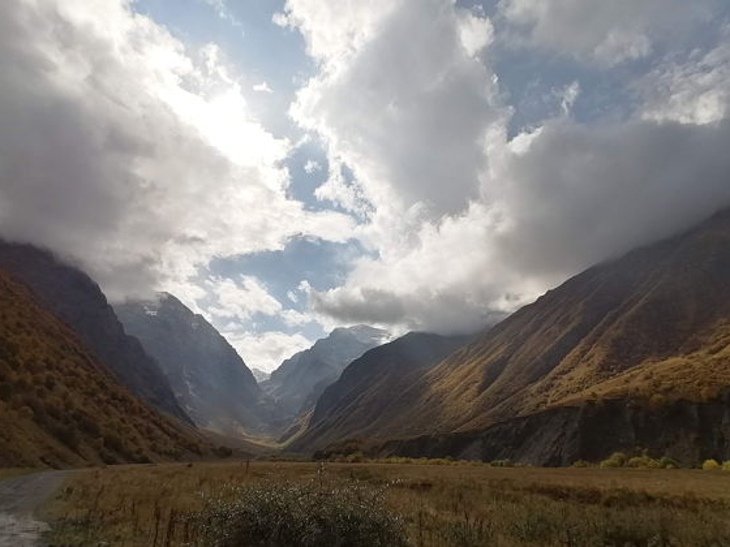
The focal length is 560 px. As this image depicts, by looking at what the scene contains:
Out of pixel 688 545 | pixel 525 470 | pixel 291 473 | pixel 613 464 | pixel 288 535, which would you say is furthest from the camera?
pixel 613 464

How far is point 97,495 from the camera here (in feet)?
71.8

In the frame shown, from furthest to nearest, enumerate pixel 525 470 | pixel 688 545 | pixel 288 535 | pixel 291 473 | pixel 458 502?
pixel 525 470 → pixel 291 473 → pixel 458 502 → pixel 688 545 → pixel 288 535

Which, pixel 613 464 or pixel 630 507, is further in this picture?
pixel 613 464

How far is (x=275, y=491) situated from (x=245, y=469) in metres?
29.1

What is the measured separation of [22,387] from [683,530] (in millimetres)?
59227

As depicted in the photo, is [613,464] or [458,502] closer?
[458,502]

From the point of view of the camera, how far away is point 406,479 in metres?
34.1

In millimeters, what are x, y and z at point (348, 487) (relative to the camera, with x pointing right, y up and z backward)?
(-415, -5394, -13986)

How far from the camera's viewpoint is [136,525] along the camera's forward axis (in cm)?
1501

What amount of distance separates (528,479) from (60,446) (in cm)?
4233

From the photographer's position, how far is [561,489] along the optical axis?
1249 inches

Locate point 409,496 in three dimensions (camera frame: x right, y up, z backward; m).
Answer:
(2.03, -10.12, -25.25)

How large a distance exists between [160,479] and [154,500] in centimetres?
1067

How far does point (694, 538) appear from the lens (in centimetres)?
1612

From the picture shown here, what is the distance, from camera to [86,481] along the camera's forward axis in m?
29.0

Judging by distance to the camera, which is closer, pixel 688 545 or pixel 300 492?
pixel 300 492

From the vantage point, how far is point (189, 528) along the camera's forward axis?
14.9m

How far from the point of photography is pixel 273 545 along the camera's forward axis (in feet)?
36.8

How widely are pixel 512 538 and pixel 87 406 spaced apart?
66681 millimetres

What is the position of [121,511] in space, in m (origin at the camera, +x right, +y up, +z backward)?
(-7.82, -7.64, -17.68)

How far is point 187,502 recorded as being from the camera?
20.1 meters

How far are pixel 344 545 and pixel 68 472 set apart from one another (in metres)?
34.5
